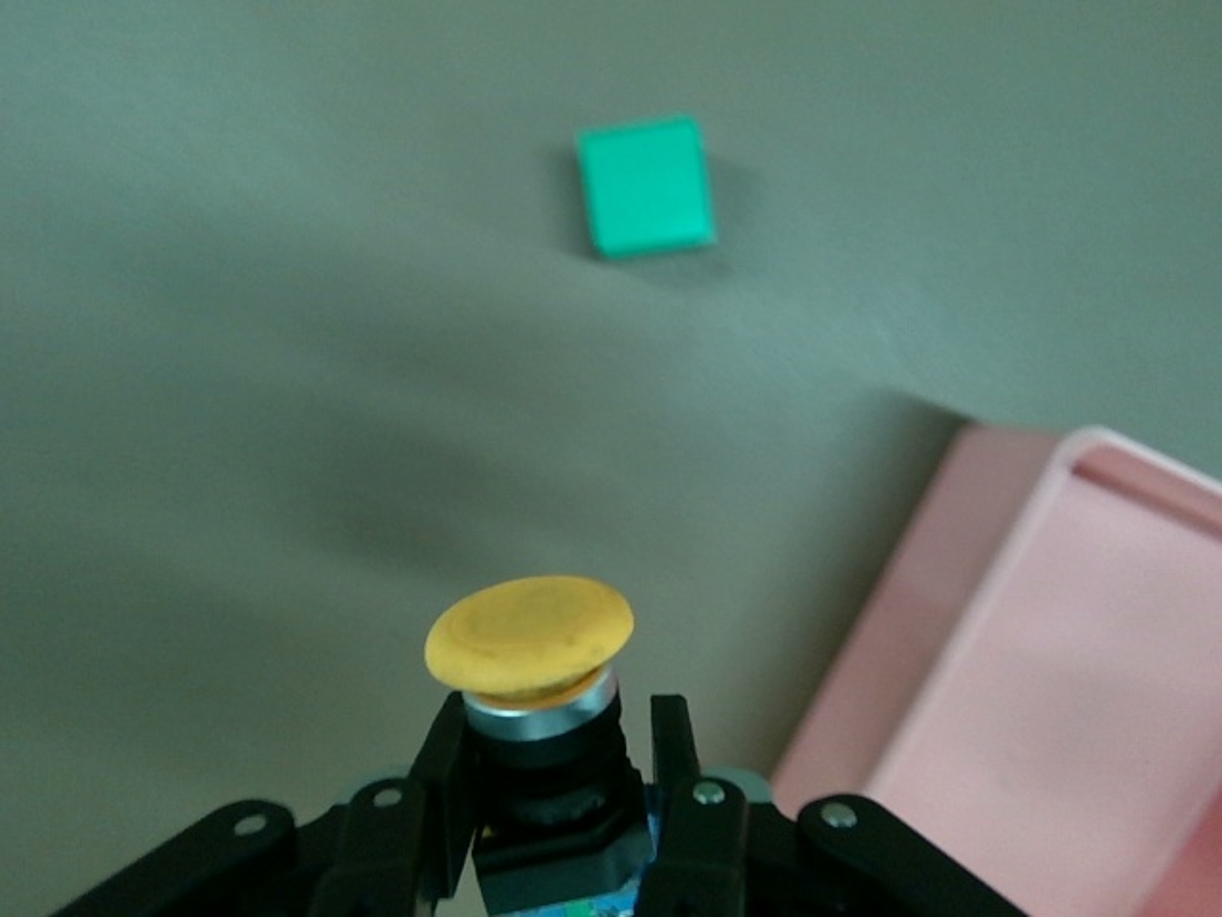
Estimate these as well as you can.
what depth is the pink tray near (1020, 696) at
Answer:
About 39.6 cm
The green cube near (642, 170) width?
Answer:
About 5.0 cm
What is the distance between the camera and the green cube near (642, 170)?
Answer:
About 29.9 cm
